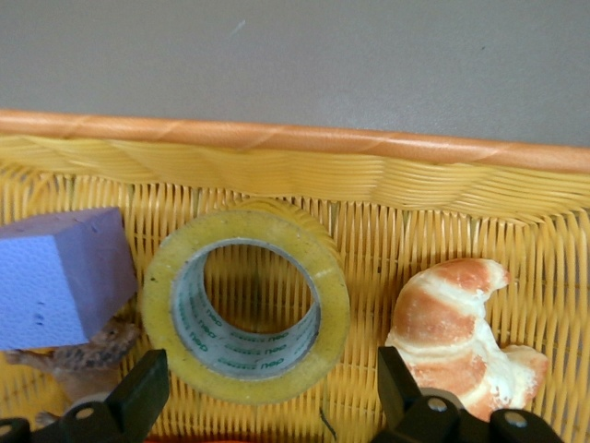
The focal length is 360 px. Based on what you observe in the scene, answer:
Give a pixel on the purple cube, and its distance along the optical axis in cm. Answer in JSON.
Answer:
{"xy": [61, 278], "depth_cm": 17.5}

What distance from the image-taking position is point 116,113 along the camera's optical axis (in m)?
0.229

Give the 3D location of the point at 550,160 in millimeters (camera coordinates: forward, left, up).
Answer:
(147, -106, 26)

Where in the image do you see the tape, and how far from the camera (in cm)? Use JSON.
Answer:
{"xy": [247, 302], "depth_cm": 24.1}

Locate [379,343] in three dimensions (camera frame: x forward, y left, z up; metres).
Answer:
(0.237, -0.055, -0.081)

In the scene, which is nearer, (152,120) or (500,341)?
(152,120)

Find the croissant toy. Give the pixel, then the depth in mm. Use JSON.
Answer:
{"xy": [458, 338], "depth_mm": 187}

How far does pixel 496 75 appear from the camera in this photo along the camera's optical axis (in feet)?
0.678

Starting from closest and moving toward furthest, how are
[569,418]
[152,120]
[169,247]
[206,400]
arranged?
[152,120] < [169,247] < [569,418] < [206,400]

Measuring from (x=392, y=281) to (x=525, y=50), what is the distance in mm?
156

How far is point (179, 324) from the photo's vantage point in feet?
0.643

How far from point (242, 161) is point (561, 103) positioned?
7.41 inches

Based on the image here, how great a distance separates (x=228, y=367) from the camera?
204mm

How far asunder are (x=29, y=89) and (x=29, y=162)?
60mm

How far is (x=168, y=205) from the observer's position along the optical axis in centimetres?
22.7

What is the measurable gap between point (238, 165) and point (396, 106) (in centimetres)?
10.6

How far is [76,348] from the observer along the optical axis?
0.221m

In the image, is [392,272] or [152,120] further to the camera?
[392,272]

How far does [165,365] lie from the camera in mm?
149

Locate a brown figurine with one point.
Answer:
(93, 345)

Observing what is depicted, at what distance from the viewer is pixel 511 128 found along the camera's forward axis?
21.1 centimetres
